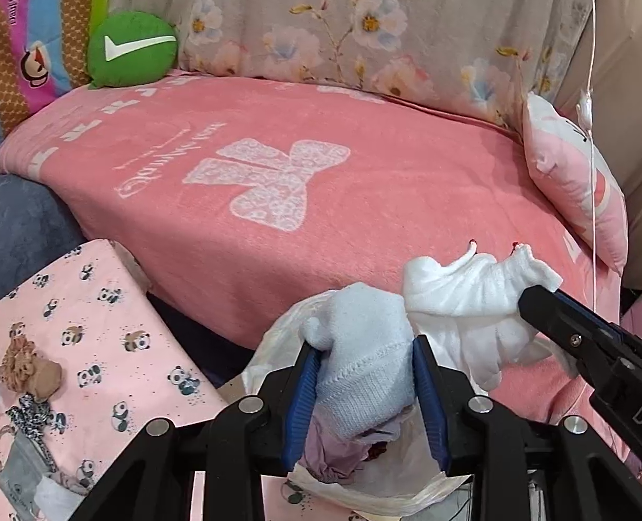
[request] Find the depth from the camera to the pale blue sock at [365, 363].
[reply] Around 0.102m.
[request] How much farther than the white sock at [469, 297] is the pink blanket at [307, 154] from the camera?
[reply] Around 0.418m.
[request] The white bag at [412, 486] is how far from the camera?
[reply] Around 0.235m.
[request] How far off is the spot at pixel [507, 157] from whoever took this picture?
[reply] Around 0.657m.
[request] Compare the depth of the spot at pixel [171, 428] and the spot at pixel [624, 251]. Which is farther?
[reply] The spot at pixel [624, 251].
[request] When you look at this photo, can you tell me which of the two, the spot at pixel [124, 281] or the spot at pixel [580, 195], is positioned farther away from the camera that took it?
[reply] The spot at pixel [580, 195].
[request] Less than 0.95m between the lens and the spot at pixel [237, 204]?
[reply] Yes.
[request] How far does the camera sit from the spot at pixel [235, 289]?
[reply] Around 0.443m.
